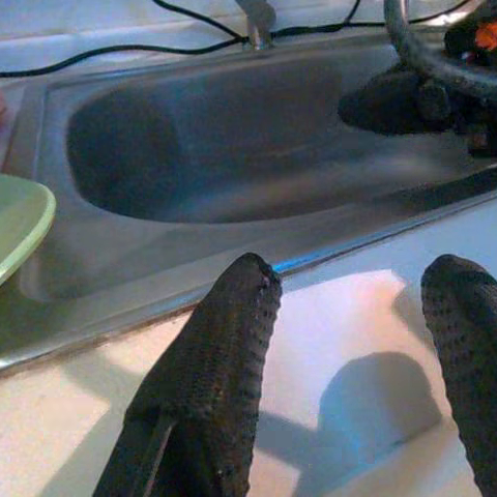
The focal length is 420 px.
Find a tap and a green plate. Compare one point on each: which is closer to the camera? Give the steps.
Tap: pixel (261, 15), depth ≈ 46.1 cm
Green plate: pixel (15, 206), depth ≈ 16.8 cm
Compare the depths: 16.8 < 46.1
Closer to the camera: green plate
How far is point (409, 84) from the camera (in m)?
0.181
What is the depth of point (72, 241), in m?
0.183
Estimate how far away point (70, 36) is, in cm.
45.7
